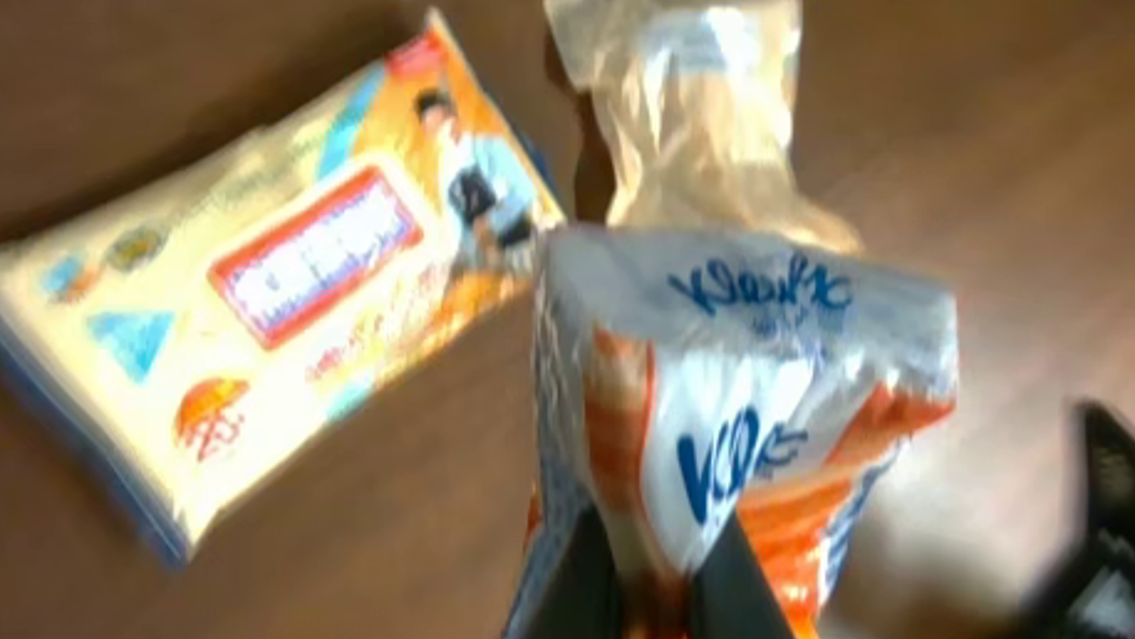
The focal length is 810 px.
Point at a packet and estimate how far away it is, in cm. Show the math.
Position in the image: (197, 320)
Opposite edges: (53, 425), (477, 82)
Size in the image = sqrt((477 - 53)^2 + (425 - 82)^2) = 545 px
Physical size: about 21.8 cm
Distance from the camera = focal length * physical size / size in the image = 810 * 21.8 / 545 = 32.4 cm
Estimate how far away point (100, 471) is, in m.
0.31
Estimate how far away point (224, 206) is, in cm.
32.2
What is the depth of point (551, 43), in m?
0.44
